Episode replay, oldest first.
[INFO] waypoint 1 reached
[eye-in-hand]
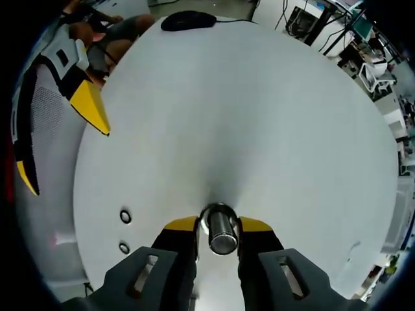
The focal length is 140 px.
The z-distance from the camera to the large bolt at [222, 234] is 74 mm.
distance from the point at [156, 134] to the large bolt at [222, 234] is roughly 126 mm
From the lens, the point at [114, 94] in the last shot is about 153 mm away.
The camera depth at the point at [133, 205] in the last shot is 137 mm.
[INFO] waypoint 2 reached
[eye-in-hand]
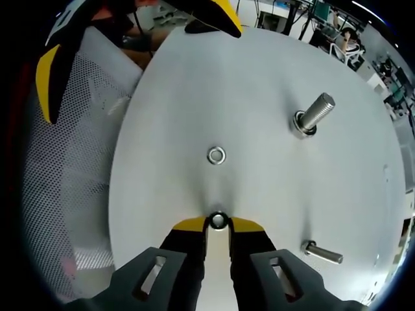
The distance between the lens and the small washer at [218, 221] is 118 mm.
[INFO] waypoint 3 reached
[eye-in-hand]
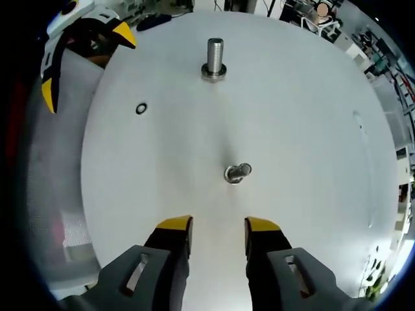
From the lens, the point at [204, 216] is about 140 mm away.
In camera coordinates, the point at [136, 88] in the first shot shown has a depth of 155 mm.
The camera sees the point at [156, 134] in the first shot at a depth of 147 mm.
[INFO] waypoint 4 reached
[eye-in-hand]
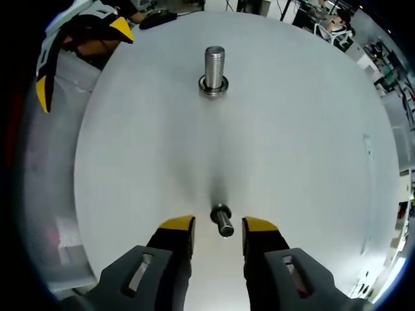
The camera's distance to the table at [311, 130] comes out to 155 mm.
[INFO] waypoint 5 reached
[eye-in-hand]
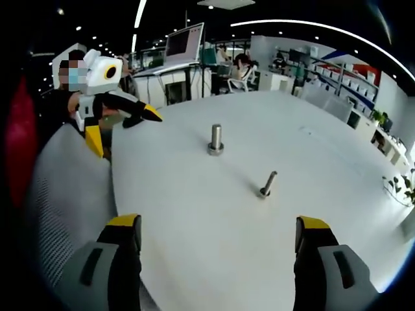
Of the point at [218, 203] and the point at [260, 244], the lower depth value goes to the point at [260, 244].
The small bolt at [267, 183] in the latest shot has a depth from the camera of 198 mm.
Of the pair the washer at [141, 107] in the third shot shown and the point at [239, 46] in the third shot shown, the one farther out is the point at [239, 46] in the third shot shown.
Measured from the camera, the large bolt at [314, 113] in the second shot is 108 mm away.
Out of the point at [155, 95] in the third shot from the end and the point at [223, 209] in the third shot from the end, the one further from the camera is the point at [155, 95] in the third shot from the end.
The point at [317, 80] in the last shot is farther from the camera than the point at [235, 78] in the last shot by 593 mm.
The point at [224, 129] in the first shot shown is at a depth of 150 mm.
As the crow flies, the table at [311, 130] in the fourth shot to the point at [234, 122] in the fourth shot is 115 mm.
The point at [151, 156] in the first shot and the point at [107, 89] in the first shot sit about 154 mm from each other.
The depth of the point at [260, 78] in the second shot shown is 177 mm.
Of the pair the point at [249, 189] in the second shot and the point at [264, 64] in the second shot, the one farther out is the point at [264, 64] in the second shot.
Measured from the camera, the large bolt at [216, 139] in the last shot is 280 mm away.
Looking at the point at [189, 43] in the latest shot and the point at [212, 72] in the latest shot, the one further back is the point at [212, 72] in the latest shot.
